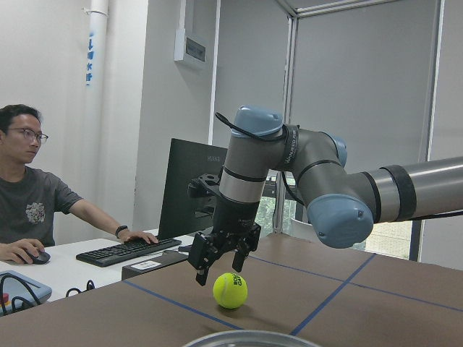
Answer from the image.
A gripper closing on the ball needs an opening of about 69 mm.
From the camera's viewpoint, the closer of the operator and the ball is the ball.
